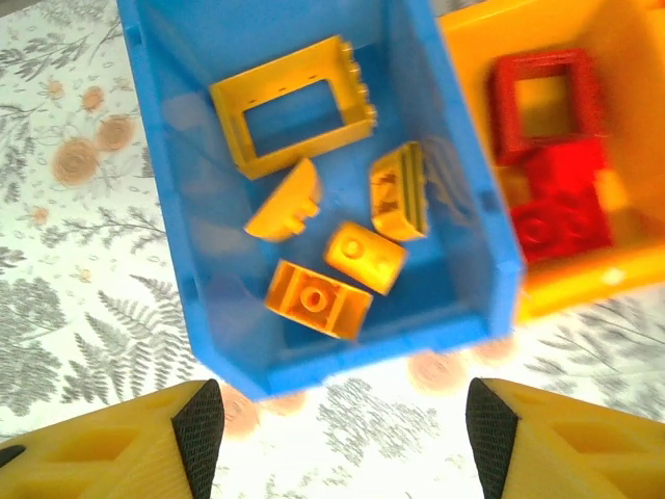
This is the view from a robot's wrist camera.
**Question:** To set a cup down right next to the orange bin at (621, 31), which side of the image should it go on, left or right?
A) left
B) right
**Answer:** B

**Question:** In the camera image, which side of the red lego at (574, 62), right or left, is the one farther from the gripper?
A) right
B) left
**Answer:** A

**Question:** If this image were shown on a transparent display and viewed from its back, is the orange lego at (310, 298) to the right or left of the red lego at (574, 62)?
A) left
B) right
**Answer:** B

